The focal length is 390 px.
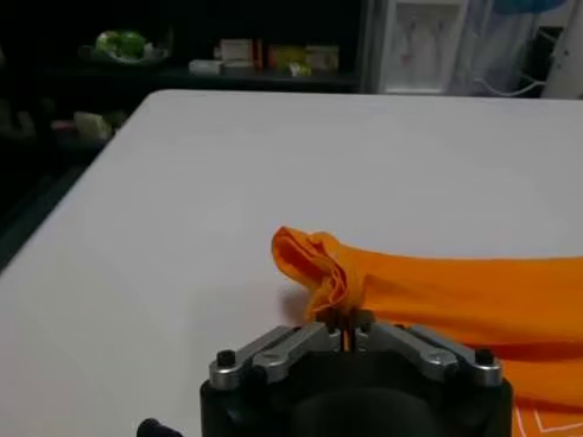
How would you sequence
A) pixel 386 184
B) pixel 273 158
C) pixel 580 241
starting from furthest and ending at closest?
pixel 273 158
pixel 386 184
pixel 580 241

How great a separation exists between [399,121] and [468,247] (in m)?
0.262

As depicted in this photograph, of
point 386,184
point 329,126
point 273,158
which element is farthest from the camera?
point 329,126

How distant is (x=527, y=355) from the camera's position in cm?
25.1

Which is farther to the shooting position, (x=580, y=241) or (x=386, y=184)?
(x=386, y=184)

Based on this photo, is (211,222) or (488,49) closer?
(211,222)

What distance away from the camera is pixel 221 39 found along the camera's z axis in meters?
1.828

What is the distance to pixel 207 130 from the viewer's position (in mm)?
522

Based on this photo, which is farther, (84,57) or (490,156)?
(84,57)

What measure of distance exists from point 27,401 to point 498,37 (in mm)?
2132

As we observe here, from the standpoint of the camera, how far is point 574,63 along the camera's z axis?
1.809m

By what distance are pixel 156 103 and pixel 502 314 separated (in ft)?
1.741

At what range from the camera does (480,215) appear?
37.0cm

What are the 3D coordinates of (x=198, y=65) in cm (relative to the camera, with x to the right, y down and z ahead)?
(-39.1, -64.9, 170.2)

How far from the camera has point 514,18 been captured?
171.4 centimetres

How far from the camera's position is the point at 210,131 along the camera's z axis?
0.518 m

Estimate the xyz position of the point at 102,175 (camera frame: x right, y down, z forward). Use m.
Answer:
(-0.203, -0.047, 0.439)

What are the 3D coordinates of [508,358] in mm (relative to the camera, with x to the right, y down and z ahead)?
(148, 95, 252)

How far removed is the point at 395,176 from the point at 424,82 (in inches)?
51.97

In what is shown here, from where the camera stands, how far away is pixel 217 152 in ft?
1.559

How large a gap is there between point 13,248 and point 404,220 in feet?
5.457

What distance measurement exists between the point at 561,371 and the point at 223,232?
28.2cm

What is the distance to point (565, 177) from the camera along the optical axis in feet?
1.390
